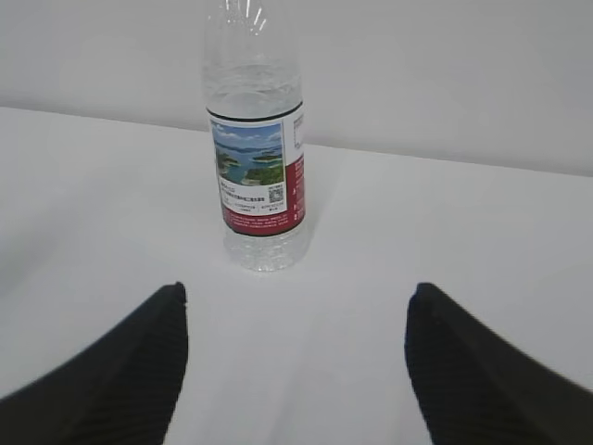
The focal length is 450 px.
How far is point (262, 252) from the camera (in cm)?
33.0
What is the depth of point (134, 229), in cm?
39.4
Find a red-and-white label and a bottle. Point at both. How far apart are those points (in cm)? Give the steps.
Red-and-white label: at (260, 159), depth ≈ 28.8 cm
Bottle: at (250, 64), depth ≈ 27.4 cm
Difference in the image plane ≈ 5.6 cm
Depth difference = 28.8 − 27.4 = 1.4 cm
Straight-line distance = √(difference in the image plane² + depth difference²) = √(5.6² + 1.4²) = 5.8 cm
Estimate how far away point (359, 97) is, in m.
0.489
